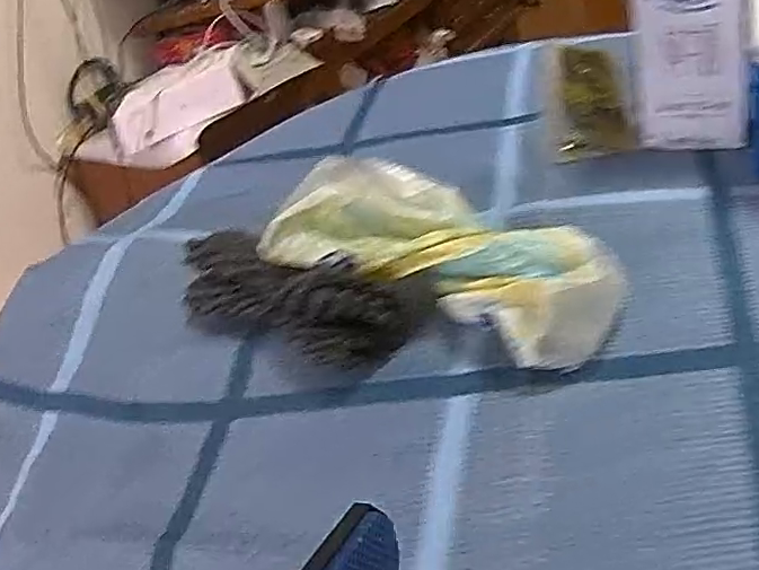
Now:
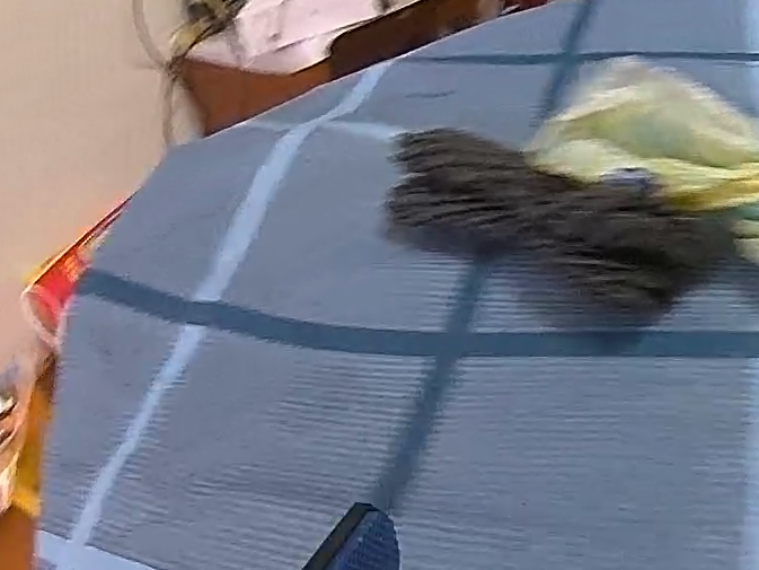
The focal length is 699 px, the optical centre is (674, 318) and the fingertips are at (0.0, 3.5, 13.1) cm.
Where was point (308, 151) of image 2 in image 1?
[129, 260]
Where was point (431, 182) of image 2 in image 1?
[211, 278]
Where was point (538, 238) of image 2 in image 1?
[279, 317]
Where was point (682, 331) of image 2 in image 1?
[391, 380]
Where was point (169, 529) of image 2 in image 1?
out of view
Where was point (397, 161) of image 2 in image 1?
[189, 263]
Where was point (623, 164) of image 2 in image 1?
[330, 248]
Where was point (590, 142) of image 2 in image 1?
[304, 235]
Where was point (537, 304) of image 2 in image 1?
[287, 369]
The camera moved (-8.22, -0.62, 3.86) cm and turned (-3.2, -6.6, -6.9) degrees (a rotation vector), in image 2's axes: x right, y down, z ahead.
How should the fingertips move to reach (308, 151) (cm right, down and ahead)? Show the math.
In image 1: (129, 260)
Lens distortion: too large to triangulate
Depth by eye ≈ 25.9 cm
Right of the camera ≈ -15.4 cm
Down from the camera ≈ -7.0 cm
Offset = (right, down, depth) − fingertips = (-15.4, -7.0, 25.9) − (0.0, 3.5, 13.1) = (-15.4, -10.5, 12.8) cm
Between the fingers? no
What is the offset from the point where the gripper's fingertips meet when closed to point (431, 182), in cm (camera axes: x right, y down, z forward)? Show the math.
In image 1: (211, 278)
Lens distortion: too large to triangulate
Depth by eye ≈ 24.6 cm
Right of the camera ≈ -9.1 cm
Down from the camera ≈ -5.1 cm
Offset = (right, down, depth) − fingertips = (-9.1, -5.1, 24.6) − (0.0, 3.5, 13.1) = (-9.1, -8.6, 11.5) cm
Between the fingers? no
